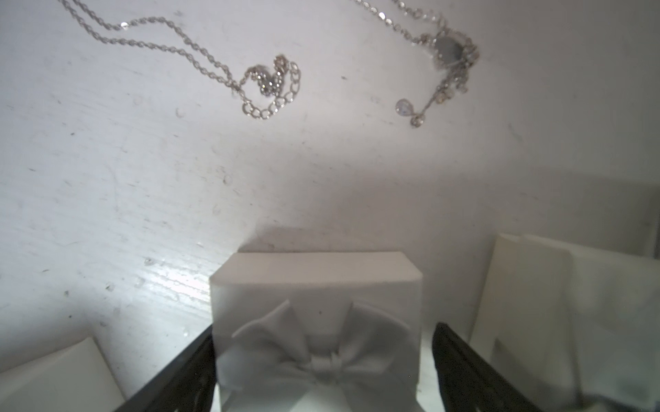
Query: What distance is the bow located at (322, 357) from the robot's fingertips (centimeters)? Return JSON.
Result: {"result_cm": 1.7}
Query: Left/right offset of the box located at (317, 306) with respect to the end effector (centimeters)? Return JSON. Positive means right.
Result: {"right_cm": -0.4}
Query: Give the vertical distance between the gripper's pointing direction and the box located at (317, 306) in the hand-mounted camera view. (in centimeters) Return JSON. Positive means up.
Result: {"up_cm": 2.3}
